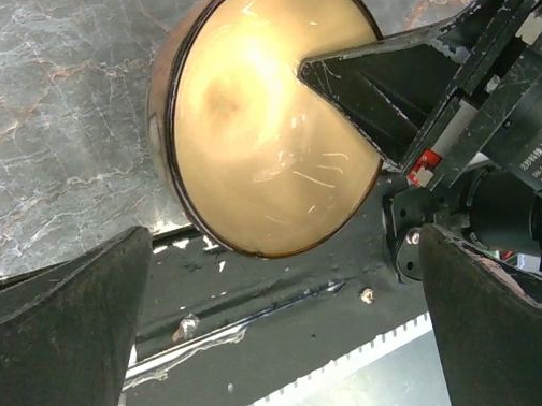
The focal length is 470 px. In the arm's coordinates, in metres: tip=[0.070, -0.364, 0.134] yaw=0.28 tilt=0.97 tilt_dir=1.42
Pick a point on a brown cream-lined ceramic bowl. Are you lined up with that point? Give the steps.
Brown cream-lined ceramic bowl: pixel (267, 162)
Where the gripper would land if lowered vertically: (210, 219)
Offset right in the image ≈ 0.052 m
Offset up in the image ≈ 0.025 m
Image right, in the arm's axes = (cos(yaw), sin(yaw)) = (cos(0.28), sin(0.28)) = (0.961, 0.276)
Image up, in the arm's axes = (-sin(yaw), cos(yaw)) = (-0.276, 0.961)
Move = offset right × image right + offset up × image up = 0.052 × (0.961, 0.276) + 0.025 × (-0.276, 0.961) = (0.043, 0.038) m
New position = tip + move = (0.070, -0.364) + (0.043, 0.038) = (0.113, -0.326) m
Length of the move = √(0.043² + 0.038²) = 0.057 m
Lined up (within 0.02 m)? 0.057 ≥ 0.02, so no
